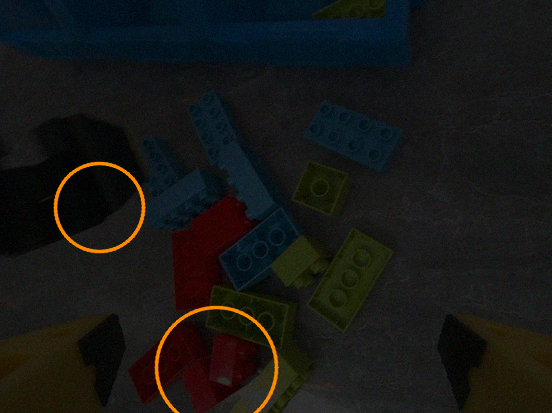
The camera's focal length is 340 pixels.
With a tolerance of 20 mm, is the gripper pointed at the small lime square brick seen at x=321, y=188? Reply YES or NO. NO
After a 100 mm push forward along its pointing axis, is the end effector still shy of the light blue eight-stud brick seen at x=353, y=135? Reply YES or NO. YES
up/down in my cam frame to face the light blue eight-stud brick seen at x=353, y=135 up
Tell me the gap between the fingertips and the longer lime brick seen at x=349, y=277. 149 mm
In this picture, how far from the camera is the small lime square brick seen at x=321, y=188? 247 mm
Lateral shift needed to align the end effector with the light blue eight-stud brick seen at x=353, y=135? 51 mm to the right
